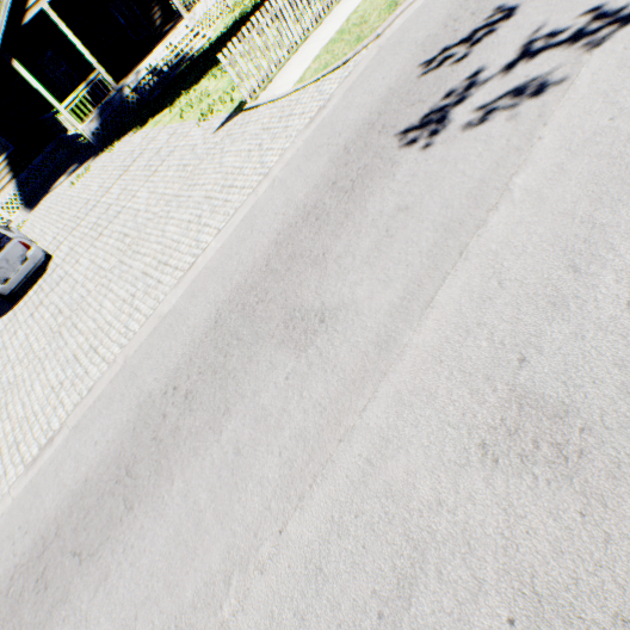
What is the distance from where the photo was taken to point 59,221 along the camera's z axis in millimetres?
14797

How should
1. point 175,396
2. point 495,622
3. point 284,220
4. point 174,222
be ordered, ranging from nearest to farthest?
point 495,622 → point 175,396 → point 284,220 → point 174,222

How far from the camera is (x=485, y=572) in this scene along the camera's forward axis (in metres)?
2.52

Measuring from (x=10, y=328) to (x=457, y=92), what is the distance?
40.5ft

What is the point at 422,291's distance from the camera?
417cm

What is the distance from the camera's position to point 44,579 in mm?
4484

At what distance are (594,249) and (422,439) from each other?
2280 millimetres

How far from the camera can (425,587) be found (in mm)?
2629

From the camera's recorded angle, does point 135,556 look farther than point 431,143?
No

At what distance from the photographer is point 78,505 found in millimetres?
4958

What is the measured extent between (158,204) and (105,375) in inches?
208

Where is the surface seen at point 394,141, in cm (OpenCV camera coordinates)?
(121, -264, 609)

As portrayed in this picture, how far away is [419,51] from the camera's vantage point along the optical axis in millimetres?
7342

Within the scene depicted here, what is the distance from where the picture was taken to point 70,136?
18.7m

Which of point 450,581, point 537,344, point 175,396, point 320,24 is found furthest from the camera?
point 320,24

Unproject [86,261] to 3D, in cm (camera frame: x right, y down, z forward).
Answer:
(-628, -142, 1048)

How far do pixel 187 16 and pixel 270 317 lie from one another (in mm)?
20765

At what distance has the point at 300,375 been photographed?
4.35 meters

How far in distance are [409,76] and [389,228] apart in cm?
368

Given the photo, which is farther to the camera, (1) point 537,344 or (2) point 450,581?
(1) point 537,344

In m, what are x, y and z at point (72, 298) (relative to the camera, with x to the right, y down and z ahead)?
(-6.08, -0.37, 9.47)

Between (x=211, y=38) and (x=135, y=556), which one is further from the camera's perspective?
(x=211, y=38)

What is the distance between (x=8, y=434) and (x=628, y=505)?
9.16 meters
